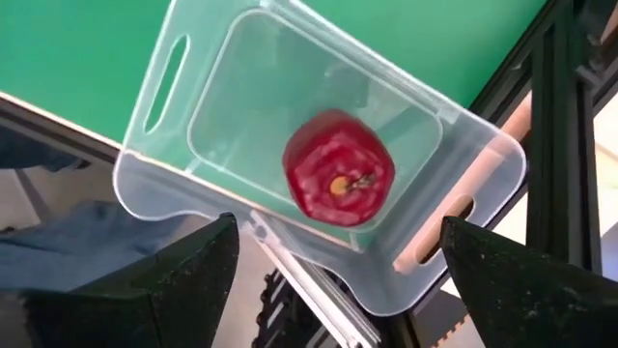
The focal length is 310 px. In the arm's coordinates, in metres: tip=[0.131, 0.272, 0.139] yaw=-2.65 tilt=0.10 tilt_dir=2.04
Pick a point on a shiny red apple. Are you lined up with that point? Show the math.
Shiny red apple: at (337, 181)
Where the gripper would land: (333, 153)
Error right in the image ~ 0.002 m
Error up in the image ~ -0.016 m
Image right, in the arm's axes = (cos(yaw), sin(yaw)) = (cos(-2.65), sin(-2.65)) = (-0.882, -0.472)
Image up, in the arm's axes = (-sin(yaw), cos(yaw)) = (0.472, -0.882)
Move = error right * image right + error up * image up = 0.002 * (-0.882, -0.472) + (-0.016) * (0.472, -0.882) = (-0.009, 0.013) m
New position = tip + move = (0.131, 0.272) + (-0.009, 0.013) = (0.122, 0.285) m
Length of the move = sqrt((-0.009)**2 + 0.013**2) = 0.016 m
Lined up (within 0.02 m)? 0.016 < 0.02, so yes
